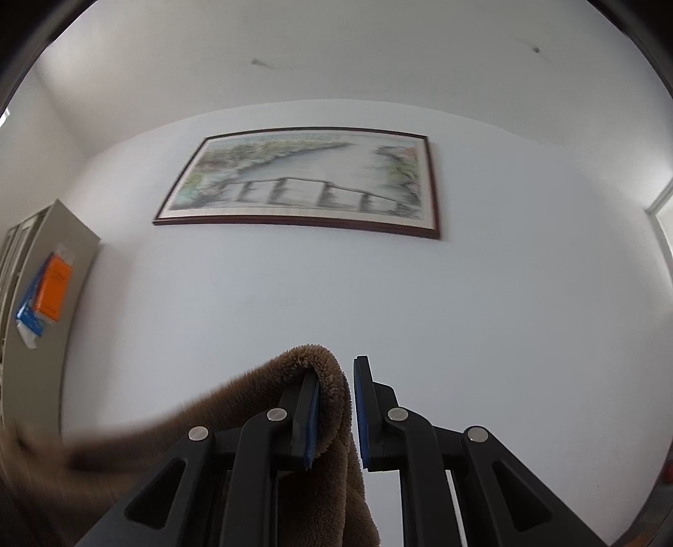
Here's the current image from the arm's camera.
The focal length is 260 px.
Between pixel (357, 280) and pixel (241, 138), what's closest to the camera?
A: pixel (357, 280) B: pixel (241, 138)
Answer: A
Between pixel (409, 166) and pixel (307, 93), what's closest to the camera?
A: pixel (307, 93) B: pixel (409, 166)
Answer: B
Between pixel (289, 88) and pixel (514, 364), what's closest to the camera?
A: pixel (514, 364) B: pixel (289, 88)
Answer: A
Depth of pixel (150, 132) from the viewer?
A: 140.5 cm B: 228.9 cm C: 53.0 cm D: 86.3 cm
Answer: A
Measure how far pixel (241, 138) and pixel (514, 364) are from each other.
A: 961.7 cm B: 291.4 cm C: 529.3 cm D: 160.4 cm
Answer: D
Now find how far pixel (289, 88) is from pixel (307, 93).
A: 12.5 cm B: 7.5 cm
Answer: A
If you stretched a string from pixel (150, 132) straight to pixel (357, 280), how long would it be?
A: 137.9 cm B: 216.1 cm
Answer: B
